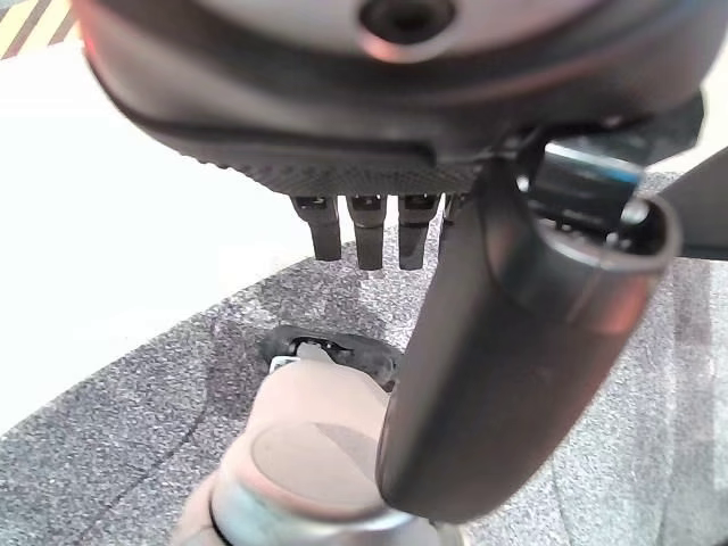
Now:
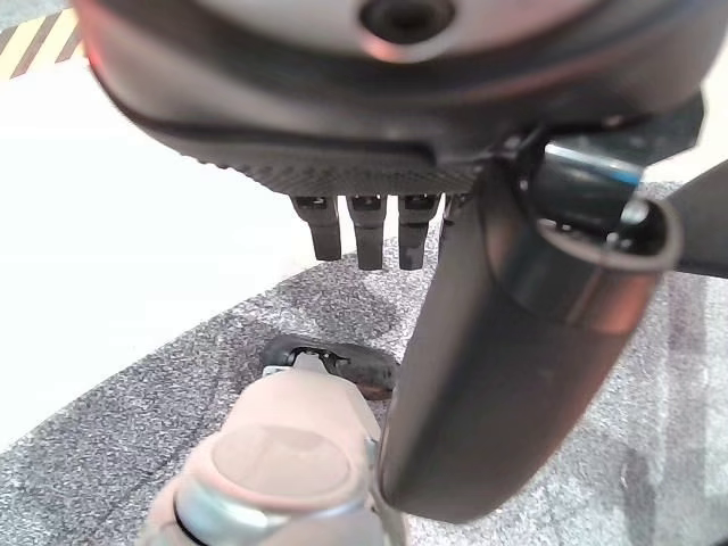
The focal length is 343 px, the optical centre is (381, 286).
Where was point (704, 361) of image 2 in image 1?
[710, 352]
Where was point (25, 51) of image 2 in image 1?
[18, 33]
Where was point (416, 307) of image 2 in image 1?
[421, 296]
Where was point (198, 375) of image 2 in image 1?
[194, 367]
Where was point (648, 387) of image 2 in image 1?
[656, 378]
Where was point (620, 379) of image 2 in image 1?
[627, 370]
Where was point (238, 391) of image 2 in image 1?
[236, 383]
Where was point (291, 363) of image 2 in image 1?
[293, 353]
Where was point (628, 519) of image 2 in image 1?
[639, 514]
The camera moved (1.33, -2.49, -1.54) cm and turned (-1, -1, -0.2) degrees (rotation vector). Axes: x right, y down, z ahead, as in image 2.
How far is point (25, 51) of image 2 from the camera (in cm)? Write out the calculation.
Same point in image 1: (18, 33)
Lens distortion: too large to triangulate
Depth by eye: about 46.9 cm
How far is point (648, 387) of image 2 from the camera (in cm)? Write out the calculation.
Same point in image 1: (656, 378)
Lens distortion: small
Without the rotation = (656, 378) rotated by (1, 1, 0.2) degrees = (664, 374)
Parallax in x = 664 - 648 = 16 px
Pixels from centre = 664 - 381 = 283 px
Depth = (focal length * move right - pixels from centre * move ahead) / parallax = (343 * 1.33 - 283 * (-1.54)) / 16 = (456.19 - (-435.82)) / 16 = 892.01 / 16 = 55.8 cm
